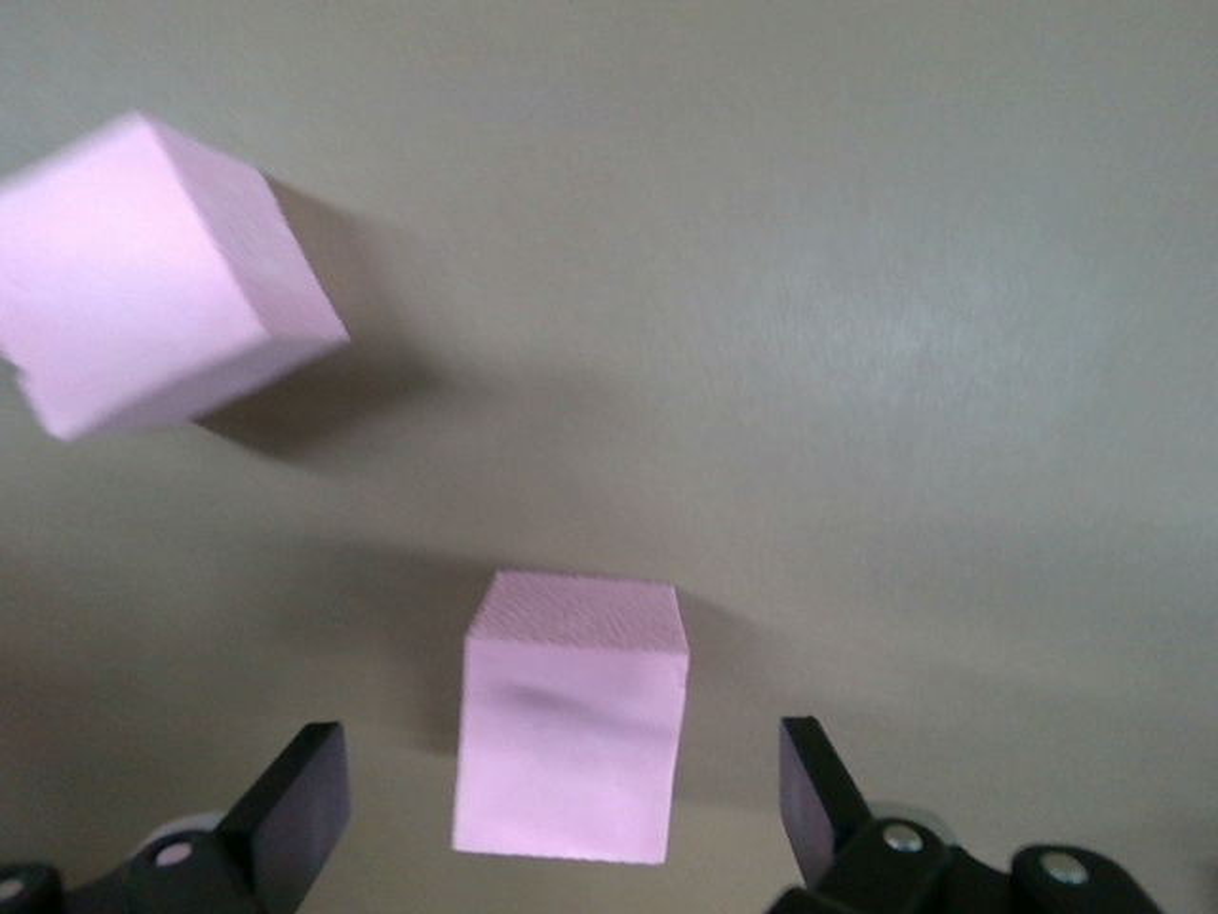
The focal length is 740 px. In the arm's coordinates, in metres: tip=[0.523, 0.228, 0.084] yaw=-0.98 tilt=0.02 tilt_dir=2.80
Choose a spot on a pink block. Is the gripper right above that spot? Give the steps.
Pink block: pixel (577, 661)
Where the gripper would land: (573, 668)
Offset right in the picture ≈ 0.001 m
Offset up in the picture ≈ 0.002 m
Picture right, in the arm's axes = (cos(yaw), sin(yaw)) = (cos(-0.98), sin(-0.98)) = (0.557, -0.830)
Picture up, in the arm's axes = (-sin(yaw), cos(yaw)) = (0.830, 0.557)
Move = offset right × picture right + offset up × picture up = 0.001 × (0.557, -0.830) + 0.002 × (0.830, 0.557) = (0.002, 0.000) m
Goal = tip + move = (0.523, 0.228) + (0.002, 0.000) = (0.525, 0.228) m
Distance to move = √(0.002² + 0.000²) = 0.002 m
Lined up (within 0.02 m)? 0.002 < 0.02, so yes
